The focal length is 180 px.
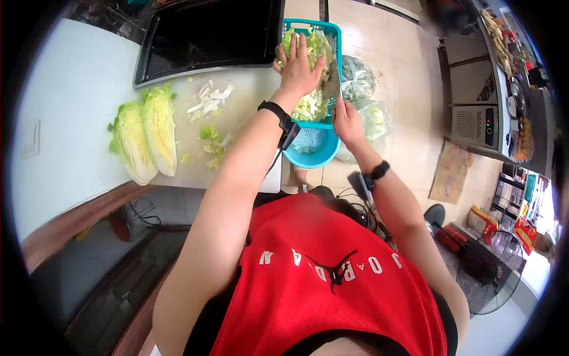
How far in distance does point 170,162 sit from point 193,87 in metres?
0.264

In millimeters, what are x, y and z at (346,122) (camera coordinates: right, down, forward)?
(134, -130, 393)

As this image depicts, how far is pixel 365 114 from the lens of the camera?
1051 millimetres

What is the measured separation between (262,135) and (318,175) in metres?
1.163

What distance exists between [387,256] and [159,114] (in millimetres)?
683

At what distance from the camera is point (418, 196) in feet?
5.018

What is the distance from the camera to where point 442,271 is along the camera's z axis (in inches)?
8.09

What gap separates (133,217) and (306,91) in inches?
95.45

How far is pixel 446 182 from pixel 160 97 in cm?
231.1

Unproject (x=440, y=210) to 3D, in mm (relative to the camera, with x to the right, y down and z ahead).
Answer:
(1720, 356, 1492)

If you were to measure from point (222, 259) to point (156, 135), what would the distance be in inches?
19.26

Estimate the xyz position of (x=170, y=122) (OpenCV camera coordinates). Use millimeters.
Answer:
(-401, -192, 499)

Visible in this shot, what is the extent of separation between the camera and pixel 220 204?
0.244 m

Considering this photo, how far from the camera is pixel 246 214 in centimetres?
27.8

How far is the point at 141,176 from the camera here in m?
0.497

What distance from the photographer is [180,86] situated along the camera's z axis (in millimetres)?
489

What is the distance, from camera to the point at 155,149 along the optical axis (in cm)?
47.0

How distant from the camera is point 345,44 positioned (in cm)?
118.4
